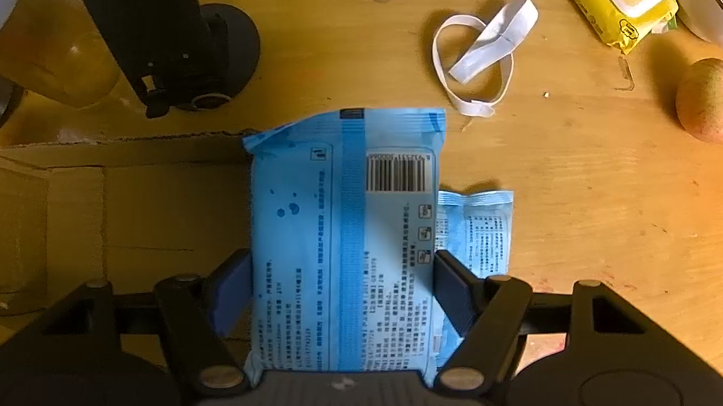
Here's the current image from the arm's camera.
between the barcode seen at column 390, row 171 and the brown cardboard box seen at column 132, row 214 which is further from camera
The brown cardboard box, it's more distant.
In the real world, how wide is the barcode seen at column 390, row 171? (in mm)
Looks like 11 millimeters.
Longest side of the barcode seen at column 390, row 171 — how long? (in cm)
Best guess, 1.9 centimeters.
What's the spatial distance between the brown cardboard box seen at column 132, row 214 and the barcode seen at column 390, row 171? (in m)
approx 0.225 meters
